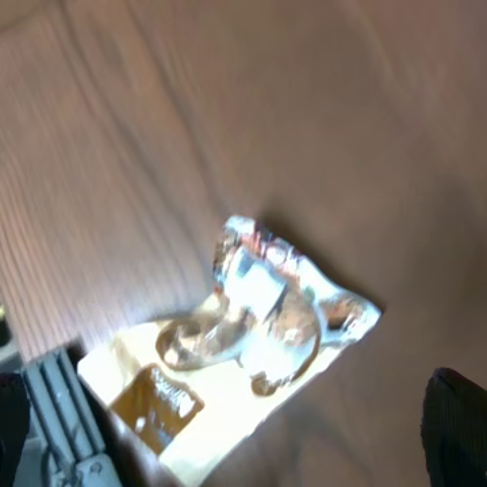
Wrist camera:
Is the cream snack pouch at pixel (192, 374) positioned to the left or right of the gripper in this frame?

left

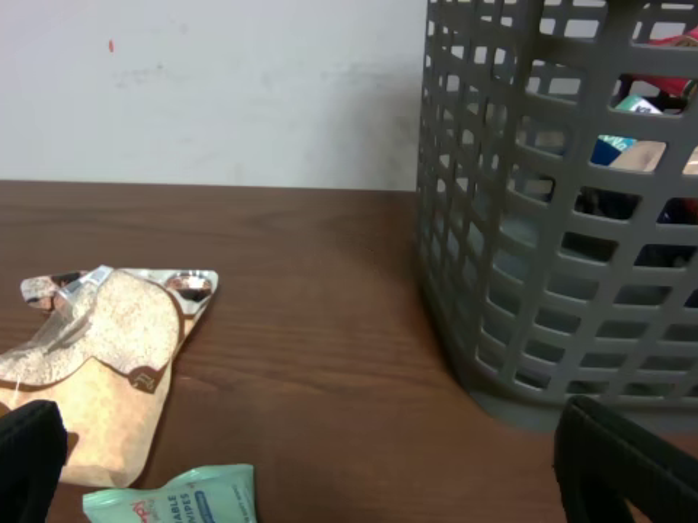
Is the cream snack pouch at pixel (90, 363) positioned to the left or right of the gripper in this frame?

left

